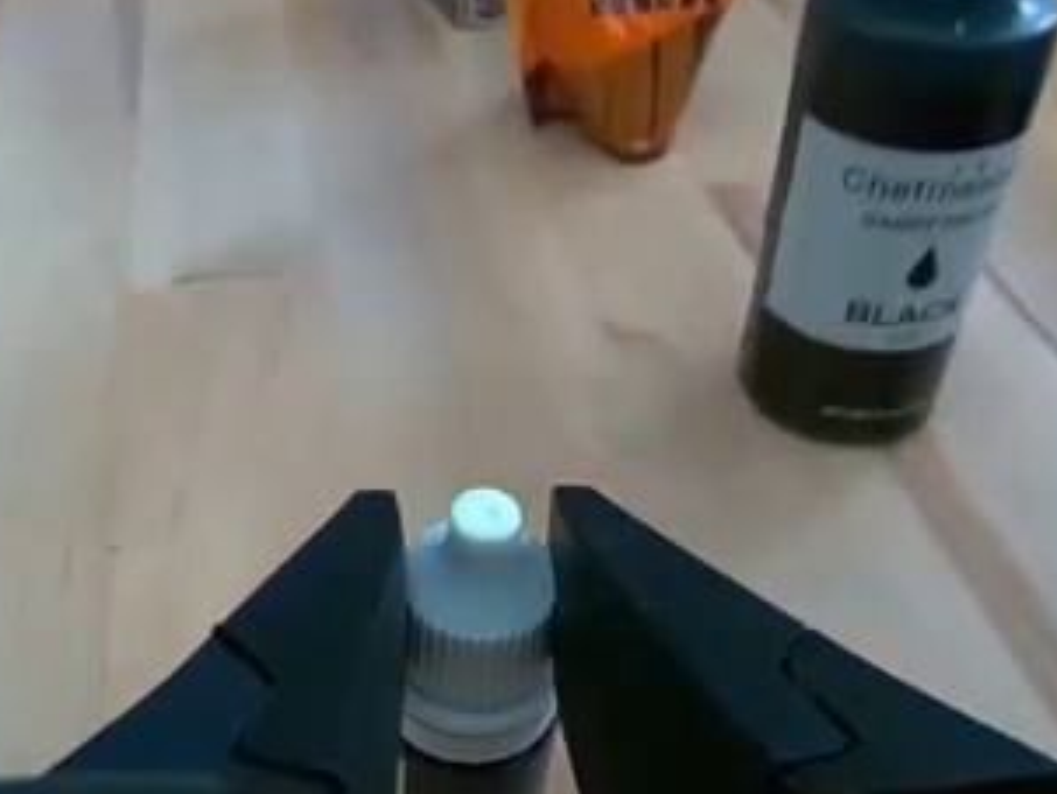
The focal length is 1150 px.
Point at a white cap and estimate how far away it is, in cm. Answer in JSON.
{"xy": [477, 571], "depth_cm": 9.7}
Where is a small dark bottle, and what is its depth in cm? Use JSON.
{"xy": [936, 8], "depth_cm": 15.1}
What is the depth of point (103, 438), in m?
0.208
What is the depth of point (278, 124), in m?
0.295
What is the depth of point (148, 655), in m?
0.171
